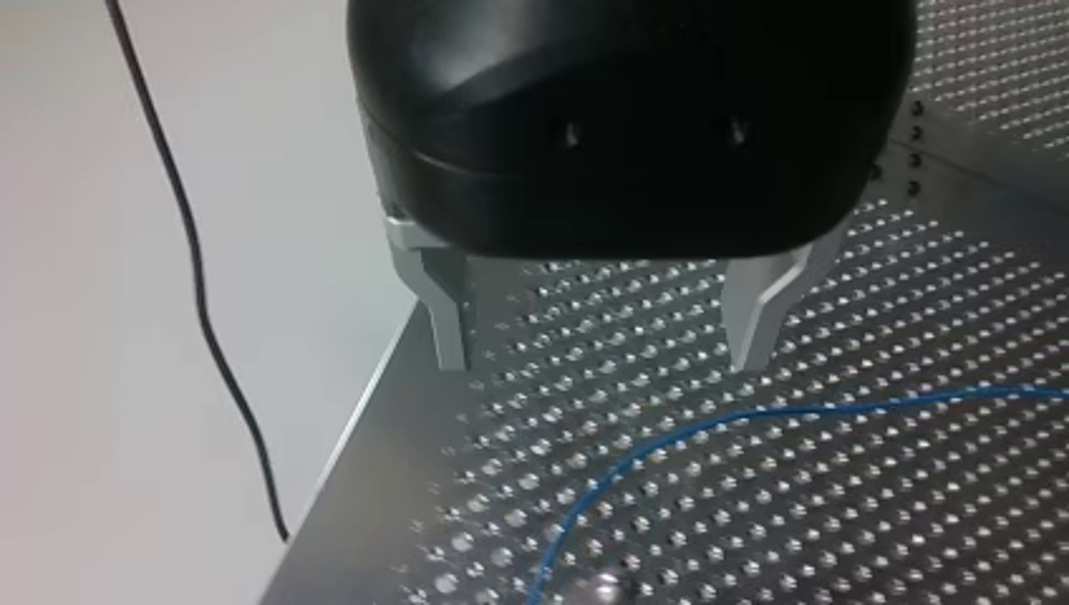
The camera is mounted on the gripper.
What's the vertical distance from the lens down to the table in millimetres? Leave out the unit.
367

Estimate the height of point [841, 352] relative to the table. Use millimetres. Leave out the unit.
0

